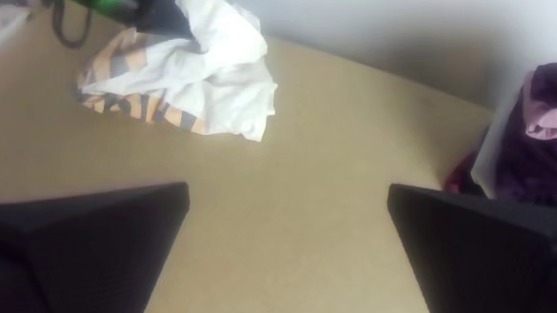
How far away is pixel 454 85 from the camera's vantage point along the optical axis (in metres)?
0.596

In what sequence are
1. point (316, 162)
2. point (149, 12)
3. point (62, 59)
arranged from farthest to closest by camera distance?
point (62, 59) > point (316, 162) > point (149, 12)

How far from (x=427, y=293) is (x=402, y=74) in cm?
63.1

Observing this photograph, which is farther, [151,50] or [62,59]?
[62,59]

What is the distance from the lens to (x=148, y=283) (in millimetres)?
85

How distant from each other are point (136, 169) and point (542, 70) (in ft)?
1.582

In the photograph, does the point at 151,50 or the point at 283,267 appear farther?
the point at 151,50

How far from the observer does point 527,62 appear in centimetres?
47.6

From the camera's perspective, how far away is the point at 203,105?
39.9 cm

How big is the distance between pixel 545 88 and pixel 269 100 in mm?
336

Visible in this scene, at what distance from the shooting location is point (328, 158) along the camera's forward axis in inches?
15.91

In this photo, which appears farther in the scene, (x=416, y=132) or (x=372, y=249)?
(x=416, y=132)

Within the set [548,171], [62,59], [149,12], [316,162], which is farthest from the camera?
[62,59]

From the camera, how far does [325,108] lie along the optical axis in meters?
0.456

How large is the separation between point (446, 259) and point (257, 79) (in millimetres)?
366

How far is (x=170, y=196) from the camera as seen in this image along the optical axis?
99 millimetres

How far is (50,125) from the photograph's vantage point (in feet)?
1.367

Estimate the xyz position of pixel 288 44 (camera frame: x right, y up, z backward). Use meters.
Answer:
(0.016, 0.196, -0.551)

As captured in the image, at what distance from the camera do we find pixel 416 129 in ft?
1.439

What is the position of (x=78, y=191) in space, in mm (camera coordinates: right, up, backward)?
(-250, -53, -355)

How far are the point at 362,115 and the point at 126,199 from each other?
0.412 metres

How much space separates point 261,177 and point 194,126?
0.113m

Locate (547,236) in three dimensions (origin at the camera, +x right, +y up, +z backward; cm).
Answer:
(4.6, -1.6, -4.2)
